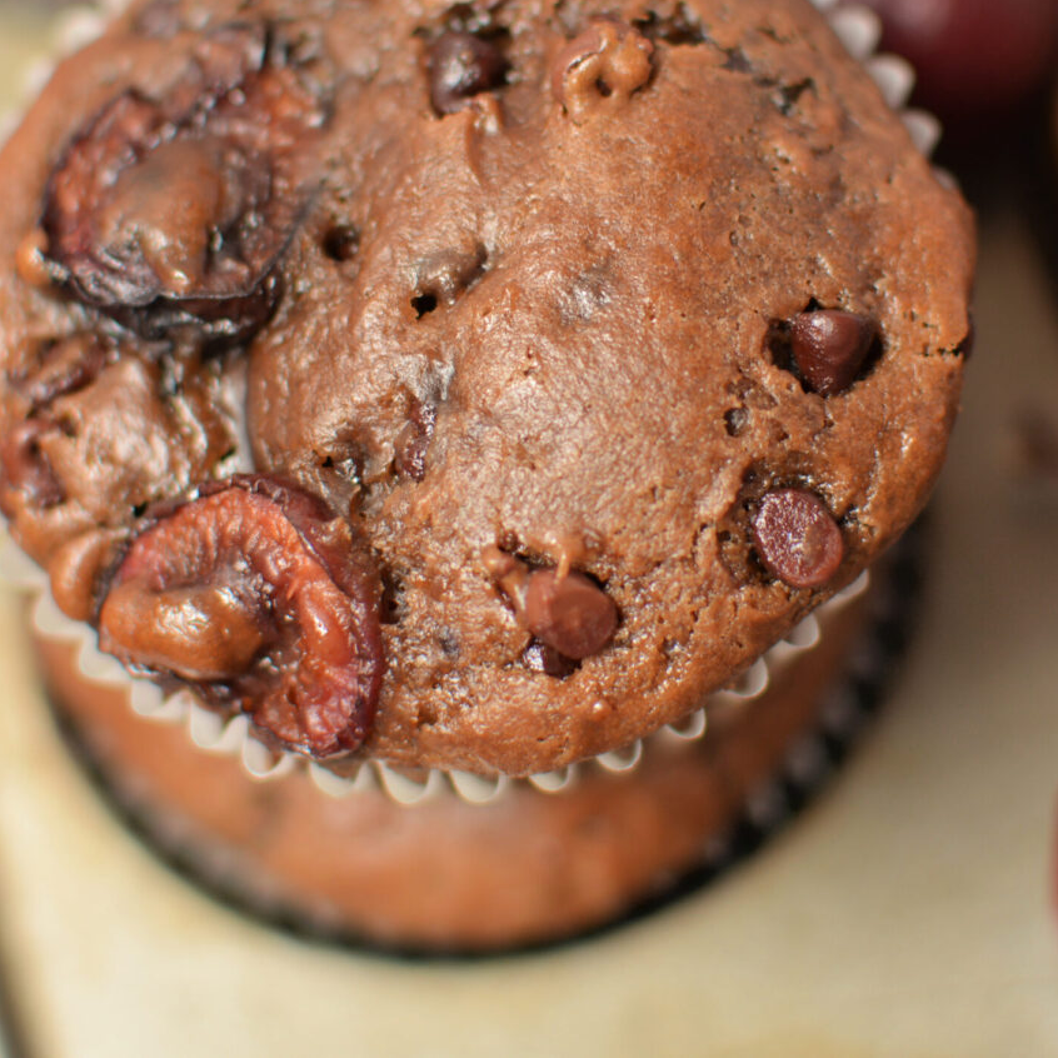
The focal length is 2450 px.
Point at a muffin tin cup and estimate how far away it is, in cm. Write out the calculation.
Pixel: (709, 864)
Edges: (179, 872), (871, 718)
Apparent size = sqrt((871 - 179)^2 + (872 - 718)^2) = 709 px
Actual size: about 5.8 cm
Distance = focal length * actual size / apparent size = 2450 * 5.8 / 709 = 20.0 cm
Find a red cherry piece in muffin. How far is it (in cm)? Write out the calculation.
Pixel: (254, 613)
Edges: (144, 528), (374, 705)
Apparent size = sqrt((374 - 144)^2 + (705 - 528)^2) = 290 px
Actual size: about 1.9 cm
Distance = focal length * actual size / apparent size = 2450 * 1.9 / 290 = 16.1 cm
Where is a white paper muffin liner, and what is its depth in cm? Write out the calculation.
Pixel: (384, 772)
Edges: (93, 680), (953, 180)
Apparent size = sqrt((953 - 93)^2 + (680 - 180)^2) = 995 px
Actual size: about 7.1 cm
Distance = focal length * actual size / apparent size = 2450 * 7.1 / 995 = 17.5 cm
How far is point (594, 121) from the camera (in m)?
0.161
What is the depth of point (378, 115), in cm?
16.5
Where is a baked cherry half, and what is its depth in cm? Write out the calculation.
Pixel: (184, 203)
Edges: (84, 303), (303, 80)
Apparent size = sqrt((303 - 84)^2 + (303 - 80)^2) = 313 px
Actual size: about 2.1 cm
Distance = focal length * actual size / apparent size = 2450 * 2.1 / 313 = 16.4 cm
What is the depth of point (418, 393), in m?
0.159
